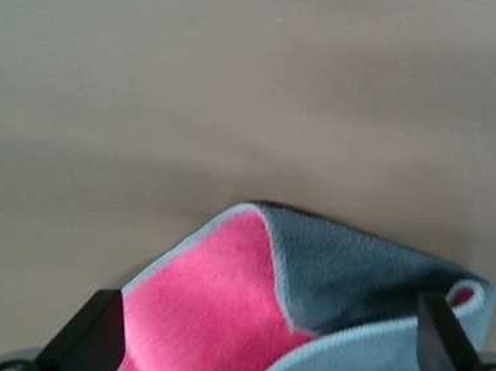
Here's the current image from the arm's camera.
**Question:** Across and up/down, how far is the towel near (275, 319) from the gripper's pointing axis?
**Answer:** left 0.5 centimetres, then down 4.8 centimetres

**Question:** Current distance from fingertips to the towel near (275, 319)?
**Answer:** 9.1 centimetres

